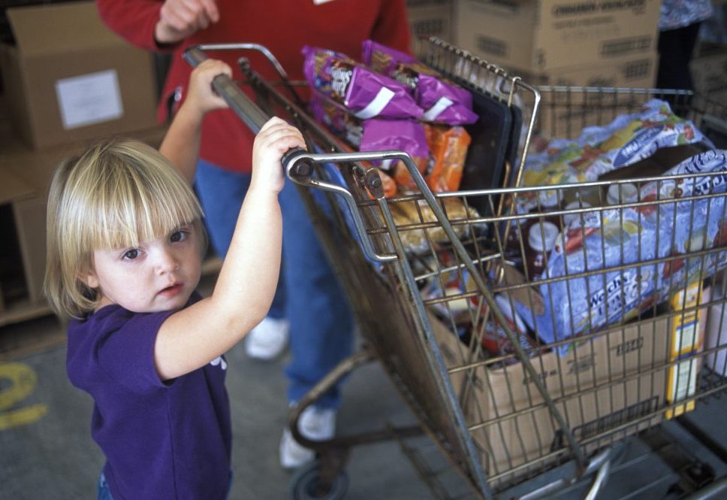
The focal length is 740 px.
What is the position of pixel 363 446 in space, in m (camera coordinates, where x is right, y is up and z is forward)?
(0.00, -0.54, 2.01)

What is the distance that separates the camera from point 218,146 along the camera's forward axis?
1.80 meters

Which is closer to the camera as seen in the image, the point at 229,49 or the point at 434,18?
the point at 229,49

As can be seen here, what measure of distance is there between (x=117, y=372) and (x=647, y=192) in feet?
3.00

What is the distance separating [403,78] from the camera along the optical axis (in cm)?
131

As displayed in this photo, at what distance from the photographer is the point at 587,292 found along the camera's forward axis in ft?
3.92

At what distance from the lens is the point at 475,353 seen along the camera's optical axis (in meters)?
1.19

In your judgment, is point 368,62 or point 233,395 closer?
point 368,62

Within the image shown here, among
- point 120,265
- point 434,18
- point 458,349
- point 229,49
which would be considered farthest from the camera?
point 434,18

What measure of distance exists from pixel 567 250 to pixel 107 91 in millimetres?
1777

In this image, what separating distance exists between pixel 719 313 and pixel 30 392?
1.91 metres

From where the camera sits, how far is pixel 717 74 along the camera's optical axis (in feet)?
9.32

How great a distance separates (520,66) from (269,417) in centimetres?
138

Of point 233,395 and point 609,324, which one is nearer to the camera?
point 609,324

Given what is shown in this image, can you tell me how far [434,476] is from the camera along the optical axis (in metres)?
1.66

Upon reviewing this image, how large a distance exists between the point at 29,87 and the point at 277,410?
126cm

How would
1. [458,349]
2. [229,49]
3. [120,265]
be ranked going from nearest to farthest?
[120,265] → [458,349] → [229,49]

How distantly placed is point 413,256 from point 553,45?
4.61 feet

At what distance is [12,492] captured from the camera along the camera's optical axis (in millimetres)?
1868

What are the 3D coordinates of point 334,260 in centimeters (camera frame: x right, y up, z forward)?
(-6, -2, 153)

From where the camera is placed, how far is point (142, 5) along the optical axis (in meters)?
1.62

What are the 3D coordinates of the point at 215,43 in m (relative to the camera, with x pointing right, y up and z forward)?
(-0.33, 0.46, 1.64)

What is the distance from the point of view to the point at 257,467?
1.96m
